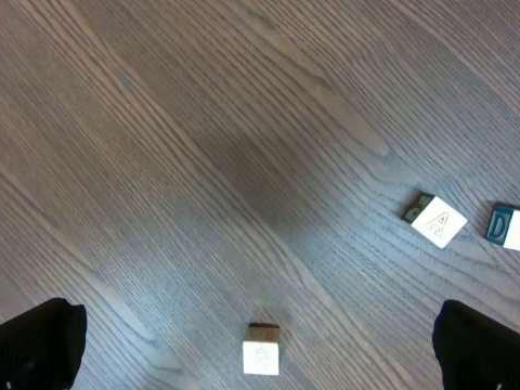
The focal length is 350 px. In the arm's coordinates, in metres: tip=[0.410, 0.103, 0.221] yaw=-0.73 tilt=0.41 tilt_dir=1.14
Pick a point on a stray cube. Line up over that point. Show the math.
Stray cube: pixel (260, 345)
Where the gripper would land: (277, 217)
Error right in the picture ≈ -0.011 m
Error up in the picture ≈ -0.108 m
Picture right, in the arm's axes = (cos(yaw), sin(yaw)) = (cos(-0.73), sin(-0.73)) = (0.745, -0.667)
Picture up, in the arm's axes = (-sin(yaw), cos(yaw)) = (0.667, 0.745)
Move = error right * picture right + error up * picture up = -0.011 * (0.745, -0.667) + (-0.108) * (0.667, 0.745) = (-0.080, -0.073) m
Goal = tip + move = (0.410, 0.103) + (-0.080, -0.073) = (0.330, 0.030) m
Length of the move = sqrt((-0.080)^2 + (-0.073)^2) = 0.108 m
Lined up before moving (within 0.02 m)? 0.108 >= 0.02, so no
